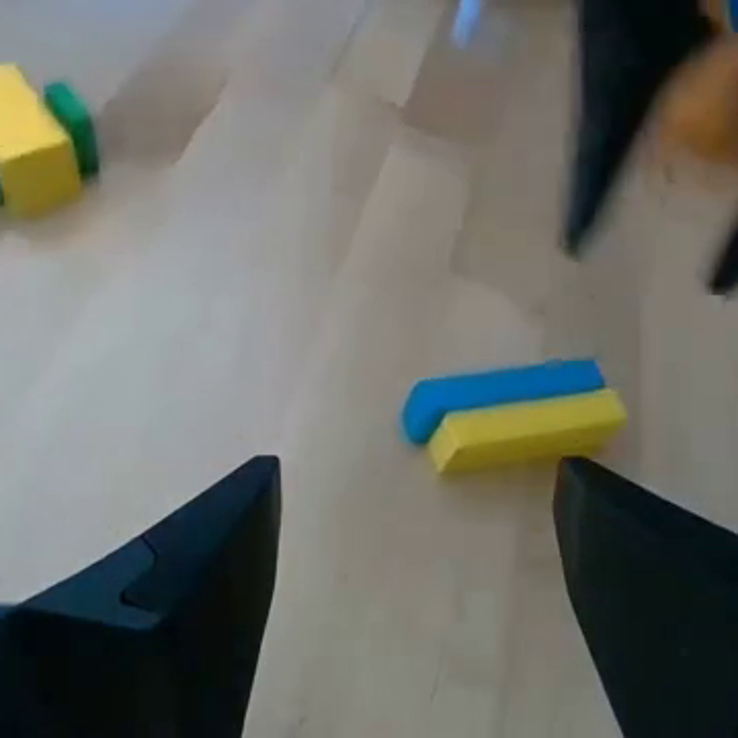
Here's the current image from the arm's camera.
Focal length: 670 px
A gripper closing on the yellow-and-blue block seen at (507, 417) needs an opening of about 0.03 meters.
Taking its longest dimension, the yellow-and-blue block seen at (507, 417) measures about 0.08 meters.
At full length, the long yellow block seen at (562, 427) measures close to 0.08 meters.
The distance from the camera to the yellow-and-blue block seen at (507, 417) is 0.24 meters.
